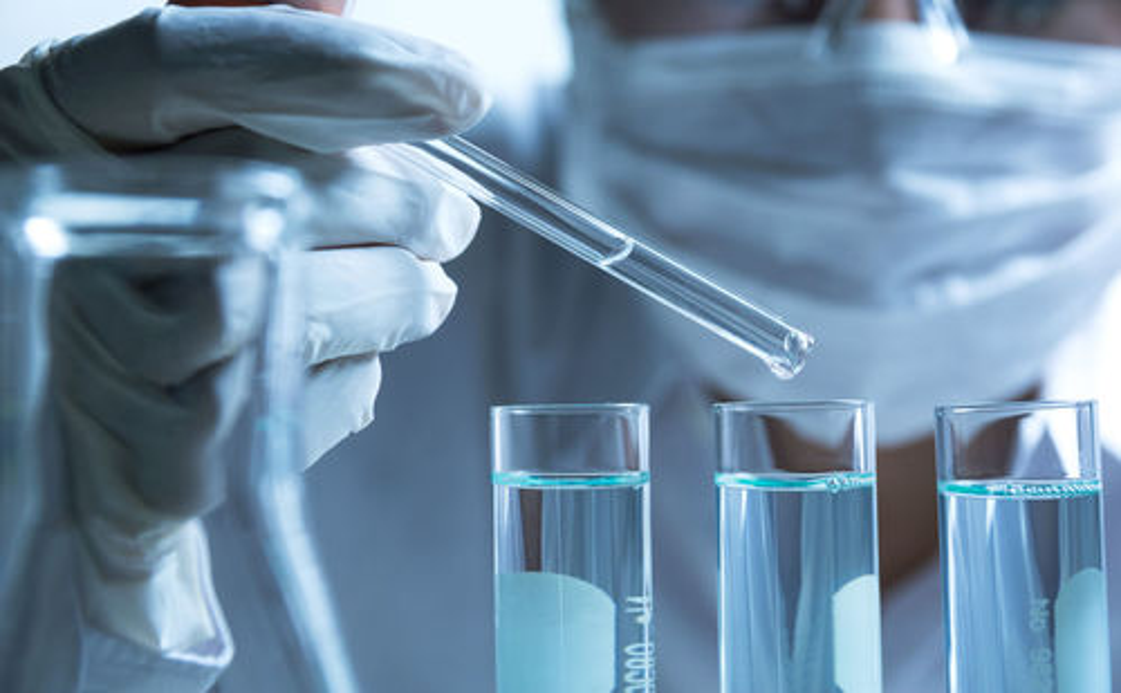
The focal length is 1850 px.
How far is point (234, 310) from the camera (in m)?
0.20
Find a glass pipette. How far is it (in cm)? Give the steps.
Location: (608, 250)
Edges: (384, 146), (801, 357)
Apparent span = √((801 − 384)² + (357 − 146)²) = 467 px
Physical span ≈ 7.2 cm
Depth = focal length × physical span ÷ apparent span = 1850 × 7.2 ÷ 467 = 28.5 cm
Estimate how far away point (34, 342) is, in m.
0.20
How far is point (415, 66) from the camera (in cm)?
27.6
